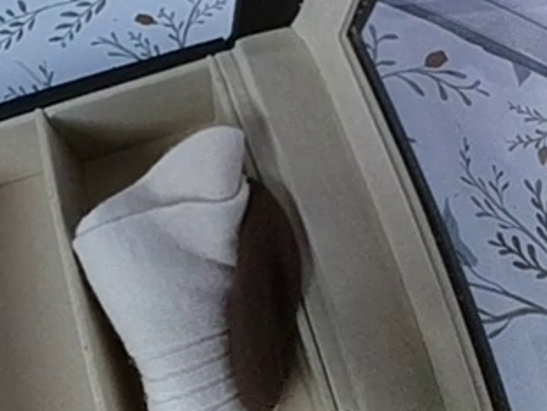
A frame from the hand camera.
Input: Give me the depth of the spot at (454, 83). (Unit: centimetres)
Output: It's roughly 24.4cm from the lens.
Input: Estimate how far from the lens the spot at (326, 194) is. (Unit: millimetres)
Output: 171mm, roughly.
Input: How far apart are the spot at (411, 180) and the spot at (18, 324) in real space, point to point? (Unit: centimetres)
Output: About 14.4cm apart.
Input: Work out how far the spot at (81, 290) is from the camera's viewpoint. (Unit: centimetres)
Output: The spot at (81, 290) sits about 16.6cm away.
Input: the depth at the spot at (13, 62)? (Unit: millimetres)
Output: It's roughly 238mm from the lens.
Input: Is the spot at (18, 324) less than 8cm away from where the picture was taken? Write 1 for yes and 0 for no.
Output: 0
